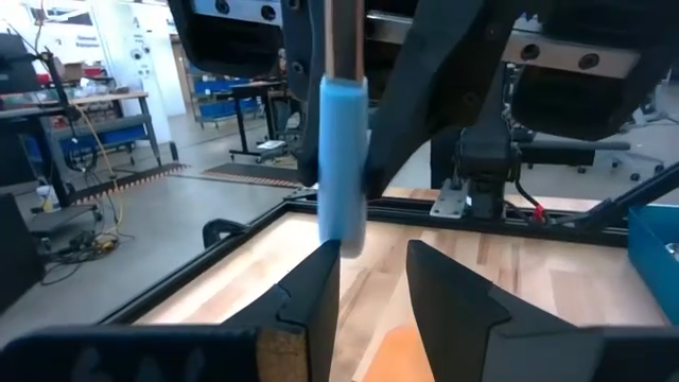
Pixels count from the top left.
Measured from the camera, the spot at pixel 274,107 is 5.200 m away.
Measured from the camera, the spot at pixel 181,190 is 3.940 m away.
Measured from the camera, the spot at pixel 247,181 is 4.061 m away.
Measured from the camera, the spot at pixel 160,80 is 5.628 m away.
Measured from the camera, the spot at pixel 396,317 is 0.380 m away.
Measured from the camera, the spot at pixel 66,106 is 2.861 m away.
